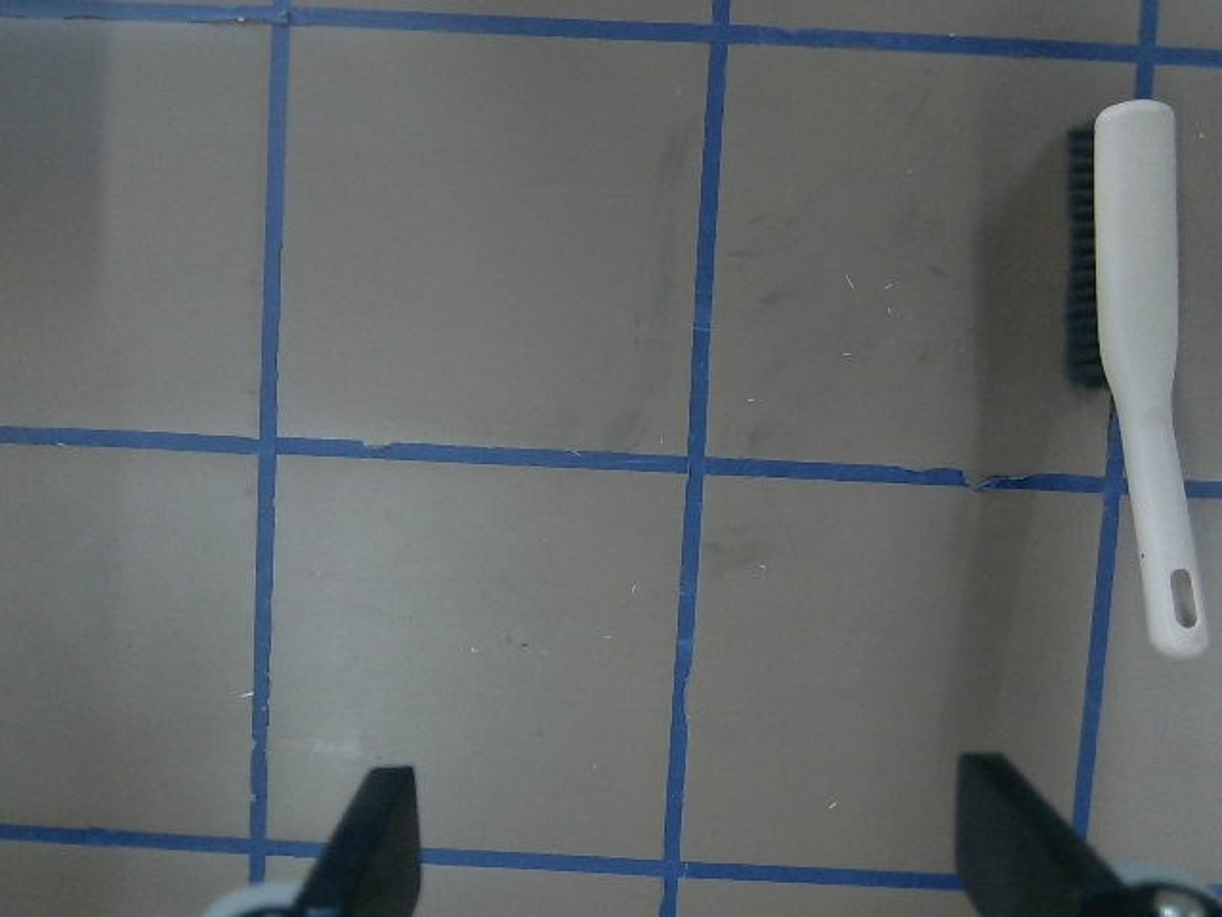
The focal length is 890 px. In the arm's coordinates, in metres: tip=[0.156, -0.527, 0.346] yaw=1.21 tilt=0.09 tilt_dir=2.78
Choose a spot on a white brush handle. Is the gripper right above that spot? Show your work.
White brush handle: at (1135, 132)
Going straight down, the gripper lands at: (642, 556)
Error right in the image ~ 0.249 m
Error up in the image ~ 0.215 m
Image right, in the arm's axes = (cos(yaw), sin(yaw)) = (cos(1.21), sin(1.21)) = (0.353, 0.936)
Image up, in the arm's axes = (-sin(yaw), cos(yaw)) = (-0.936, 0.353)
Move = error right * image right + error up * image up = 0.249 * (0.353, 0.936) + 0.215 * (-0.936, 0.353) = (-0.113, 0.309) m
Goal = tip + move = (0.156, -0.527) + (-0.113, 0.309) = (0.043, -0.218) m
Distance to move = sqrt((-0.113)**2 + 0.309**2) = 0.329 m
Lined up (within 0.02 m)? 0.329 >= 0.02, so no
